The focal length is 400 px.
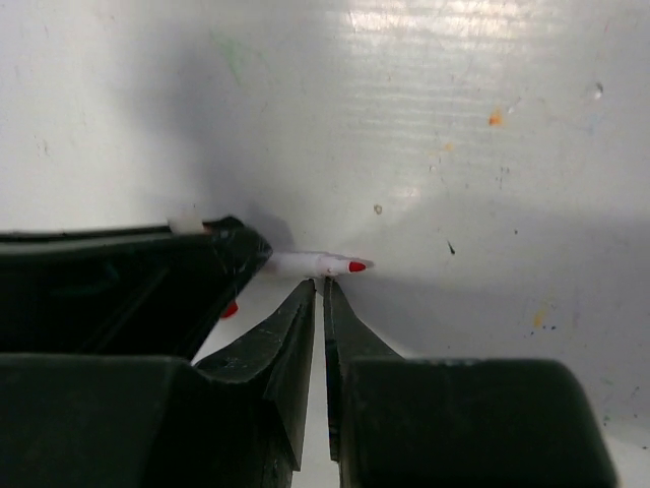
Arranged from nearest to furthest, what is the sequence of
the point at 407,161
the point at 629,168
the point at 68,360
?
1. the point at 68,360
2. the point at 629,168
3. the point at 407,161

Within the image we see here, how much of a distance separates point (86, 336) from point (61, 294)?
0.014 m

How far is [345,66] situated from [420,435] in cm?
10.8

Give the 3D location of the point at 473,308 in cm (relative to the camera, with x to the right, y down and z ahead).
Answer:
(4.4, 2.1, 12.4)

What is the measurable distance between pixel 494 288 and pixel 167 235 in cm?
10.3

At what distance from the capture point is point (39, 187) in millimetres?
246

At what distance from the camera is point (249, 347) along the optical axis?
0.085 m

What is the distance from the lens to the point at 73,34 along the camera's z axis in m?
0.174

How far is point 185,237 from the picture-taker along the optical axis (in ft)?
0.414

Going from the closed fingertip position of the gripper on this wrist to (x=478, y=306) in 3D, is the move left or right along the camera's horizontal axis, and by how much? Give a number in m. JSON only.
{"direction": "right", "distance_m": 0.050}

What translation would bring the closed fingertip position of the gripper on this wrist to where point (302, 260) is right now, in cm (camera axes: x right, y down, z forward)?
(-0.6, -1.1, 0.4)

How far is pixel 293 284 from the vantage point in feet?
0.528

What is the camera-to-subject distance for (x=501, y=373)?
33 millimetres

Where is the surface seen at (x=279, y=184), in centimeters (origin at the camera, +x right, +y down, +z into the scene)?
(-1.9, -2.1, 14.5)

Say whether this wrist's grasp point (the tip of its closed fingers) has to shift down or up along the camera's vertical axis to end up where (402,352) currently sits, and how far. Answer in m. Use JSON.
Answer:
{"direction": "down", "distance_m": 0.021}

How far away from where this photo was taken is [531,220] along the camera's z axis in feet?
0.345

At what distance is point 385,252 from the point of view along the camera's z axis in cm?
13.3

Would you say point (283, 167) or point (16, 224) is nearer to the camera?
point (283, 167)

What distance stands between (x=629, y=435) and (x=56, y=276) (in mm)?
166

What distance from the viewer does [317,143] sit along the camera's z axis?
0.131 m

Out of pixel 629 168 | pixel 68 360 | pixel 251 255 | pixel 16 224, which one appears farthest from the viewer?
pixel 16 224

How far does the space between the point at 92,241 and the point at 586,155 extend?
0.134 meters

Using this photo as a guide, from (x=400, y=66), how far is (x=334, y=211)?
0.051 m

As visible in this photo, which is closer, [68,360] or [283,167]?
[68,360]

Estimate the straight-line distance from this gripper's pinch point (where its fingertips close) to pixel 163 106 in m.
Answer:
0.099

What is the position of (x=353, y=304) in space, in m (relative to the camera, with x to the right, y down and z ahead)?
(0.008, 0.023, 0.148)
